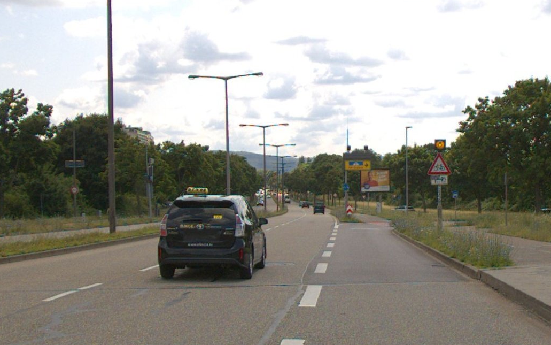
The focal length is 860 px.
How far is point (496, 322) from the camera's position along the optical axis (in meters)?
10.7

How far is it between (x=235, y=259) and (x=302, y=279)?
208cm

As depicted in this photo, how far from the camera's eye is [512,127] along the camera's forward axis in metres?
72.1

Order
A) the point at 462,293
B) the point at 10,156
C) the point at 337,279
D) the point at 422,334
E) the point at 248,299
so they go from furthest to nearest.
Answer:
the point at 10,156
the point at 337,279
the point at 462,293
the point at 248,299
the point at 422,334

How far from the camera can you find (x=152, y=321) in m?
10.4

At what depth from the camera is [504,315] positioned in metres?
11.4

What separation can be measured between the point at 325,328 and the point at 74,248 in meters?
16.3

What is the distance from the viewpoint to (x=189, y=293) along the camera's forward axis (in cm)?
1357

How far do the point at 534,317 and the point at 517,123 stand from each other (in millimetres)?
64741

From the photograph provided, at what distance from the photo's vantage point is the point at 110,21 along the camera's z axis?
1278 inches

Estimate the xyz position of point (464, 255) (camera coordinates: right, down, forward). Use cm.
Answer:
(455, 190, 2049)

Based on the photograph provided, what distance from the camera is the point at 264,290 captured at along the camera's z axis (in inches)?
562

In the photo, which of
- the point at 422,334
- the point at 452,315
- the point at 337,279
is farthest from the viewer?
the point at 337,279

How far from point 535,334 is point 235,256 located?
6520 millimetres

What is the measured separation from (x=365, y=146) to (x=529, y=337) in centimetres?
6787

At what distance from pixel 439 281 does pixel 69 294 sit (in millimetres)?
6842

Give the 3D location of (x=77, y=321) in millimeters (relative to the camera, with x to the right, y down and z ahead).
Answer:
(-2390, 1713, 10571)

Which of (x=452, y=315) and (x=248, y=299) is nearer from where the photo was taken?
(x=452, y=315)

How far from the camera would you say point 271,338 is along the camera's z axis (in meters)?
9.37

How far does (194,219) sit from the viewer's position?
15.5 m

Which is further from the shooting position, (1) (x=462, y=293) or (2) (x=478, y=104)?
(2) (x=478, y=104)

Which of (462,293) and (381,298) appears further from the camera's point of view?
(462,293)

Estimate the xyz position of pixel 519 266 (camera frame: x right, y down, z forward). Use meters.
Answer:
(4.86, 1.79, 16.88)
